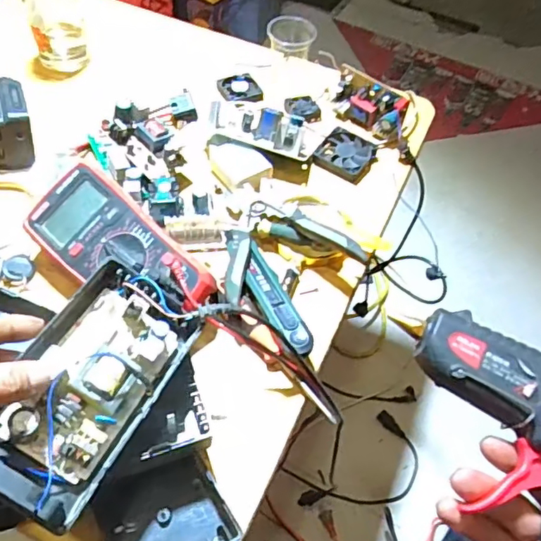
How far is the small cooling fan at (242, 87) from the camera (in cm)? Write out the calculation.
Opposite edges: (217, 87), (260, 88)
True span: about 5.8 cm
Apparent span = sqrt((260 - 217)^2 + (88 - 87)^2) = 43 px
Focal length: about 530 px
Depth = focal length * true span / apparent span = 530 * 5.8 / 43 = 71.5 cm
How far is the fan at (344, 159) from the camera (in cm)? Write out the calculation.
Opposite edges: (320, 144), (368, 169)
True span: about 6.6 cm
Apparent span = sqrt((368 - 320)^2 + (169 - 144)^2) = 54 px
Depth = focal length * true span / apparent span = 530 * 6.6 / 54 = 64.8 cm
